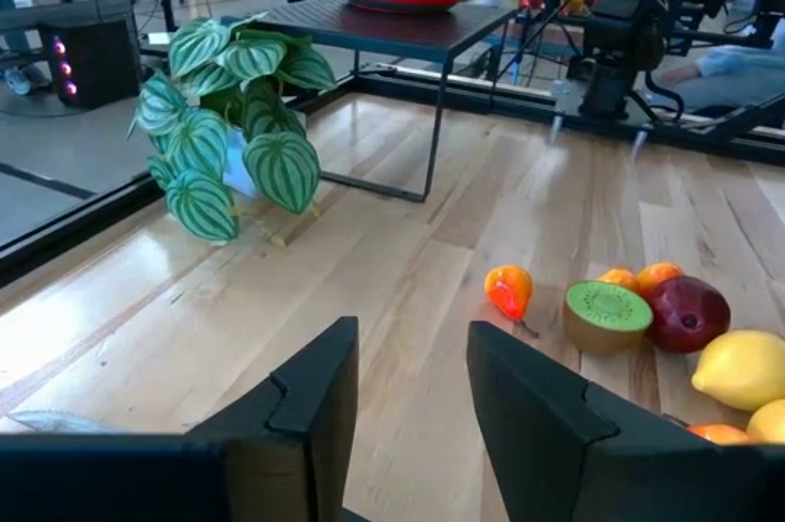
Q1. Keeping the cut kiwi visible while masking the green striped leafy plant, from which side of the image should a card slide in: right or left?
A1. Left

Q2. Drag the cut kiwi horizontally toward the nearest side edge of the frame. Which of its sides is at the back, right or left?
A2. Left

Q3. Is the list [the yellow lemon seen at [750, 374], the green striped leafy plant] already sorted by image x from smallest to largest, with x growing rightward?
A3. No

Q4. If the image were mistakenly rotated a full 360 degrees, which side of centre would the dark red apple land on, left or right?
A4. Right

